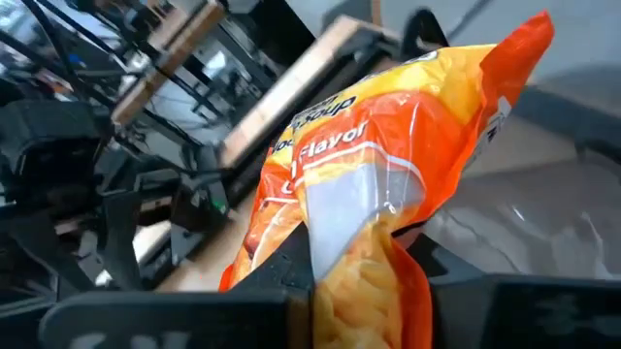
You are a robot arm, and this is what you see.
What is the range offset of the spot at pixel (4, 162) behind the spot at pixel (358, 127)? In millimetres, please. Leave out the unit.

114

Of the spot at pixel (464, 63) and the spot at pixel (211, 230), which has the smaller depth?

spot at pixel (464, 63)

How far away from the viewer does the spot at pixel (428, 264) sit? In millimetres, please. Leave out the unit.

69

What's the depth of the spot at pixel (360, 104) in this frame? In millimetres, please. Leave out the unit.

99

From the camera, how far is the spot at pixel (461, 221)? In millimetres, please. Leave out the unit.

246

